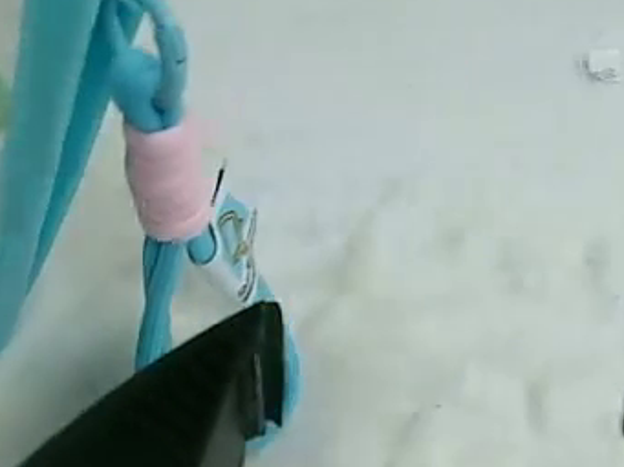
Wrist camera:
Who's closer to the camera, the spot at column 77, row 198 or the spot at column 615, row 380? Answer in a sentence.
Weighing the spot at column 77, row 198 against the spot at column 615, row 380 for camera distance, the nearer is the spot at column 615, row 380.

Estimate how far the spot at column 597, row 398 lies from the spot at column 77, row 198 in the physical scene. [centimeters] Answer in a sentence.
The Euclidean distance from the spot at column 77, row 198 to the spot at column 597, row 398 measures 18.0 centimeters.

Ranking the spot at column 597, row 398 and the spot at column 357, row 196 by distance from the camera, which comes out farther? Answer in a sentence.
Between the spot at column 597, row 398 and the spot at column 357, row 196, the more distant from the lens is the spot at column 357, row 196.

Tell me if the spot at column 438, row 400 is beyond 10 centimeters from the camera. Yes or no?
Yes.

